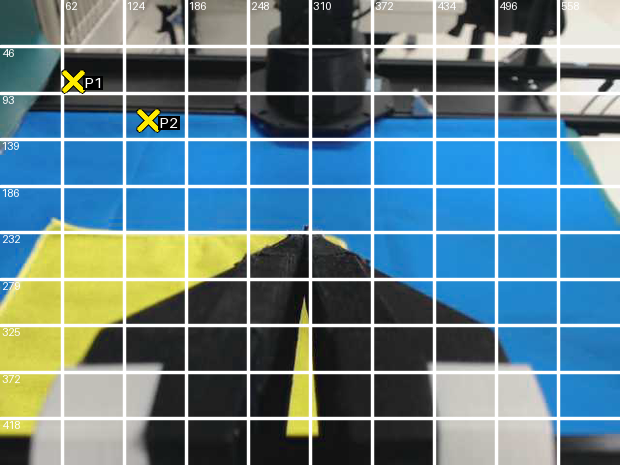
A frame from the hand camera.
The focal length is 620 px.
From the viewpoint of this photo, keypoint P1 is 0.894 meters away.
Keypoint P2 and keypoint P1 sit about 0.176 meters from each other.
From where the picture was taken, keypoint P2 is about 0.803 meters away.
